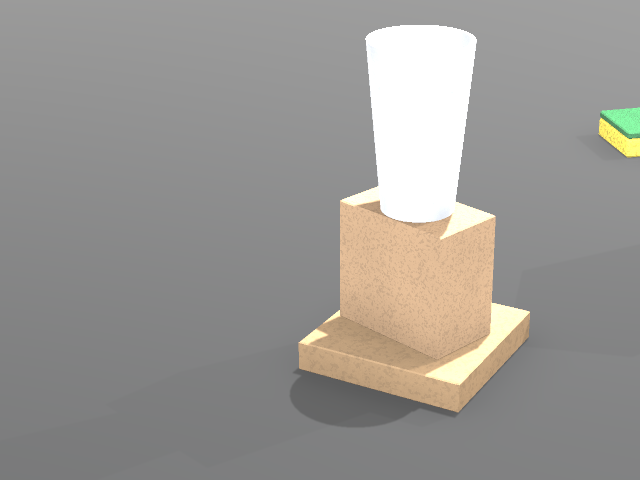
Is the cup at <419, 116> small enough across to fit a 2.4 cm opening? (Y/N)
N
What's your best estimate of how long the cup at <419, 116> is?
12.2 cm
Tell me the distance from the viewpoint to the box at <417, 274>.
85.6 cm
